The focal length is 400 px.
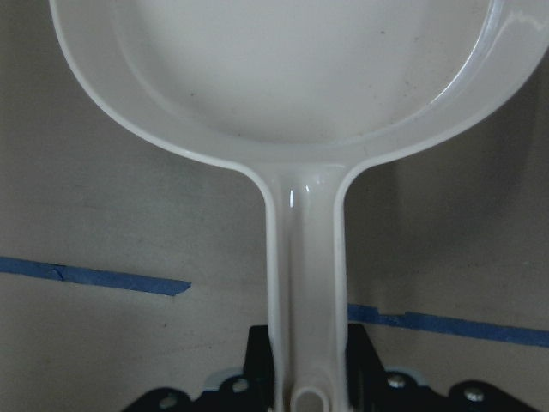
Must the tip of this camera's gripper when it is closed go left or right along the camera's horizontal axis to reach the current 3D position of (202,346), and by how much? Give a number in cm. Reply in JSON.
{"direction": "left", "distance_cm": 5.7}

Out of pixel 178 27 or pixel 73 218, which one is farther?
pixel 73 218

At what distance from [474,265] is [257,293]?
12.5 cm

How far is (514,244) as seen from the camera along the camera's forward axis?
0.222 metres

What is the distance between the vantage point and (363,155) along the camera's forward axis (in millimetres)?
161

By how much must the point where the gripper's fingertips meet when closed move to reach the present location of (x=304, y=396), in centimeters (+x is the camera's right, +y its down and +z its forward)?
(-0.2, 1.0, -1.7)

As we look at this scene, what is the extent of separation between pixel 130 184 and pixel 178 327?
9.0cm

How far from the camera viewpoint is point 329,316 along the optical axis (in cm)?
14.6

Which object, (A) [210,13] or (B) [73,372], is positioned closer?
(A) [210,13]

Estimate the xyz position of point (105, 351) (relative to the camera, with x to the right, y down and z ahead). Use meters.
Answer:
(-0.105, 0.090, 0.245)

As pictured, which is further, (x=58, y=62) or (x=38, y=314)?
(x=38, y=314)

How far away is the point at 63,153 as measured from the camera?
23.0 centimetres

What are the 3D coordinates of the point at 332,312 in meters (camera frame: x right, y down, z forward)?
(0.021, 0.039, 0.146)

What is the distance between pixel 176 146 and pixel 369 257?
0.415 feet

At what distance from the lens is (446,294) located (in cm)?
22.8

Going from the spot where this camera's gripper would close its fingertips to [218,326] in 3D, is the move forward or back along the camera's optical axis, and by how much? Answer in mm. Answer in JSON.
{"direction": "forward", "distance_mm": 79}

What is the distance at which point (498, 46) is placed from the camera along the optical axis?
18.2 centimetres

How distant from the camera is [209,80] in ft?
0.700

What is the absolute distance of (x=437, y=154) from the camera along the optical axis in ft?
0.716

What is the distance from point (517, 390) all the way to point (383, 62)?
0.205 meters

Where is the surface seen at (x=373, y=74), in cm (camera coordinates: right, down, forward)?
(5.1, -6.9, 20.9)

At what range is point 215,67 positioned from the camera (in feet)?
0.700

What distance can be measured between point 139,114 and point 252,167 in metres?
0.065

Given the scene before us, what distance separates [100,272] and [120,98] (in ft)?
0.368

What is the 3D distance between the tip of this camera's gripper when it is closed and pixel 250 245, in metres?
0.084
